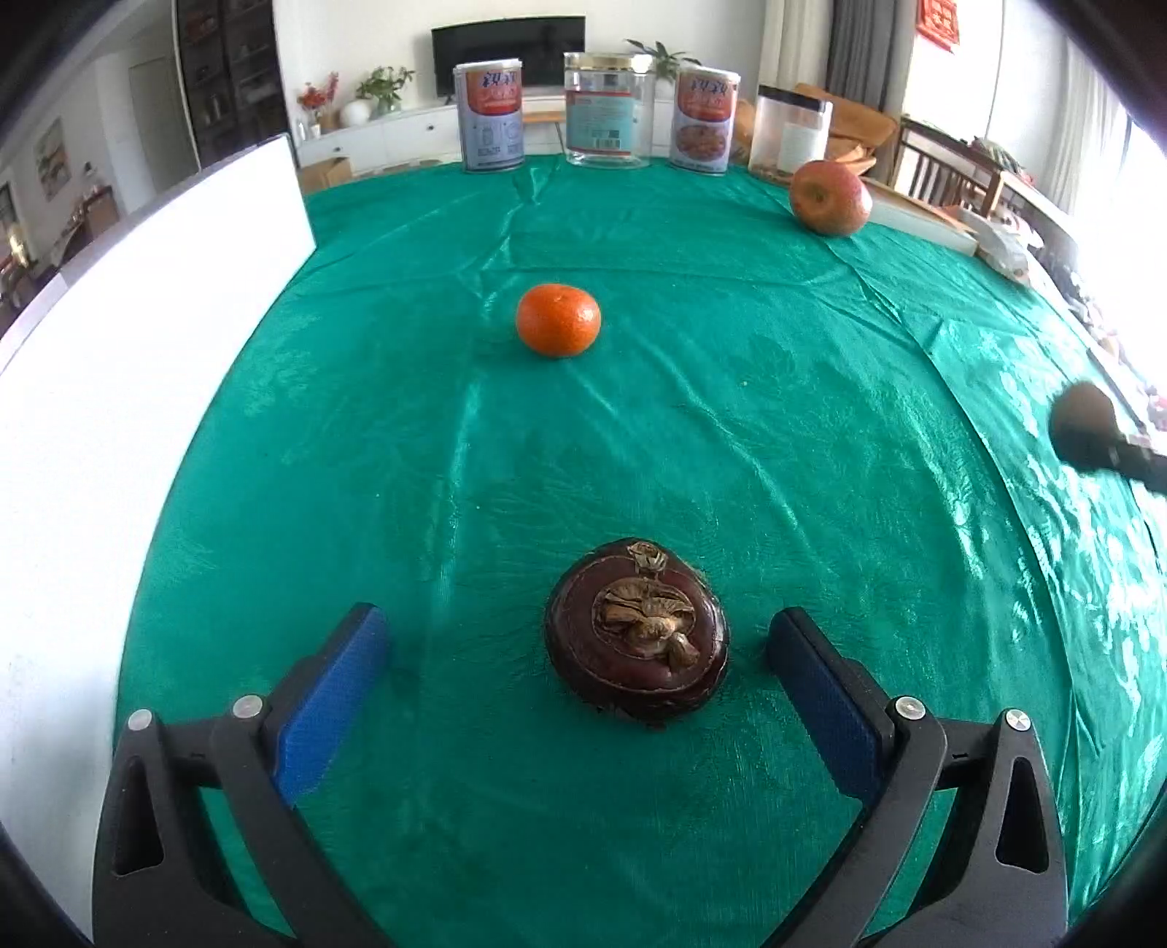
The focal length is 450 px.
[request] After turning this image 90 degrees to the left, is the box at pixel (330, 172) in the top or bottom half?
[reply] bottom
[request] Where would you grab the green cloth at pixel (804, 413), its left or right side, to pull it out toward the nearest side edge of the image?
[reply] right
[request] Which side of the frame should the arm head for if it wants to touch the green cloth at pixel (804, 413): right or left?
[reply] right
